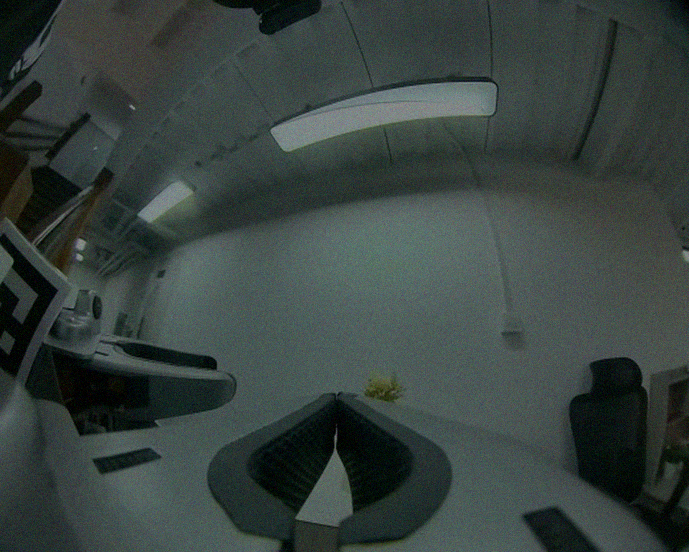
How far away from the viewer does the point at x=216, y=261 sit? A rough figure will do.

171 cm.

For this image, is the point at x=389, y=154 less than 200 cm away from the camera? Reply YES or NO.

YES.

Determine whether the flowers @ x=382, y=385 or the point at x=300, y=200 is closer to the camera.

The flowers @ x=382, y=385.

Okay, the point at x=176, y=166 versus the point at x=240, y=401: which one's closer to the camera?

The point at x=240, y=401.

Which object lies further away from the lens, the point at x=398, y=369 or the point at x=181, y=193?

The point at x=181, y=193.

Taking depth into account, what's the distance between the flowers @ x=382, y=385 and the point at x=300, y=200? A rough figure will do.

154 cm.

